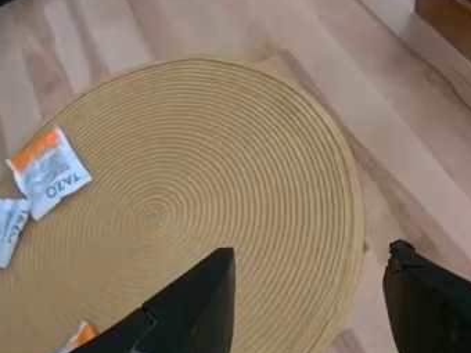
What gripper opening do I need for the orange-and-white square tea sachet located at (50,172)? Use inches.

I'd estimate 2.5 inches.

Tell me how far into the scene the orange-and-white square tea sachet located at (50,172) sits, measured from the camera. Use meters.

About 0.438 meters.

